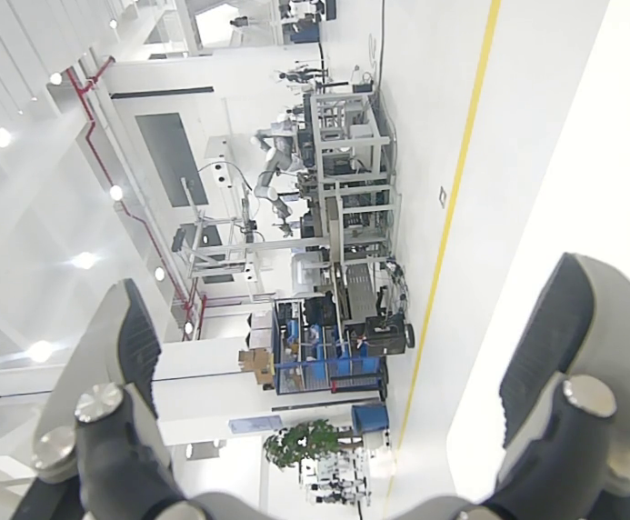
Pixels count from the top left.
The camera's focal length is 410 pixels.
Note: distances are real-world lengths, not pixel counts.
[request] Distance, the spot at 498,325 to the spot at 210,388?
[reply] About 6.17 m
[request] For the spot at 210,388 and the spot at 498,325, how much farther from the camera is the first?
[reply] About 5.63 m
[request] Distance of the spot at 464,128 relative to the spot at 99,415?
[reply] About 2.54 m
[request] How far does the camera sit from the spot at 27,90?
[reply] About 4.16 m
[request] Would you say the spot at 417,203 or the spot at 99,415 is farther from the camera?
[reply] The spot at 417,203
